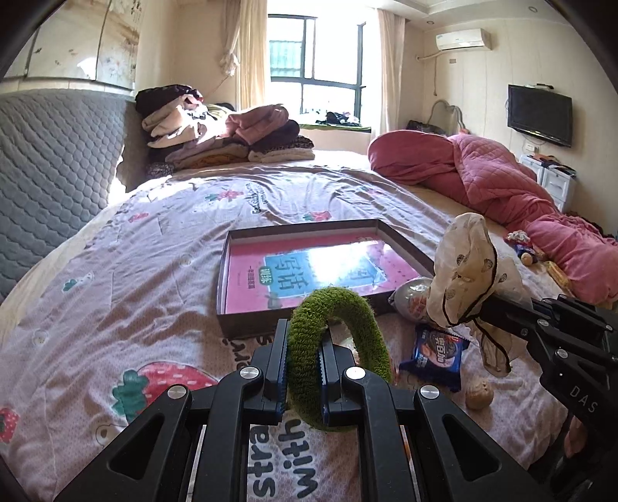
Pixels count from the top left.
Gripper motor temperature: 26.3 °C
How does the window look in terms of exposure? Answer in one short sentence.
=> The window is very bright and partly overexposed.
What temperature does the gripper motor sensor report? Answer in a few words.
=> 26.3 °C
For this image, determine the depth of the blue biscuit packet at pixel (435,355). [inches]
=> 7.7 in
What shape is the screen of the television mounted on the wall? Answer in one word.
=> Rectangular
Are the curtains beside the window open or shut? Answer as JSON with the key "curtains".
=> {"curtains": "open"}
